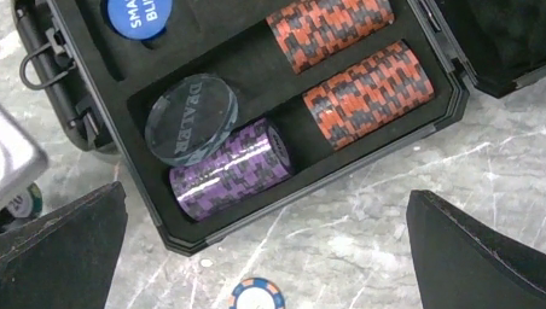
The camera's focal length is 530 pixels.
Prompt: Out of the point at (285,13) and the point at (104,163), which one is the farther away?
Response: point at (104,163)

Prompt: What is the Euclidean distance between the point at (104,163) and the loose blue-orange chip near (257,305) in inches? No need to be exact. Just the number.
Response: 6

Prompt: When you look at this picture and think about how far things are from the camera, which would you say is nearer, the loose blue-orange chip near (257,305) or the point at (504,7)?
Response: point at (504,7)

Prompt: Depth estimate for the point at (65,260), please. In inches, please. No need to be exact. Just the number.
Response: 4

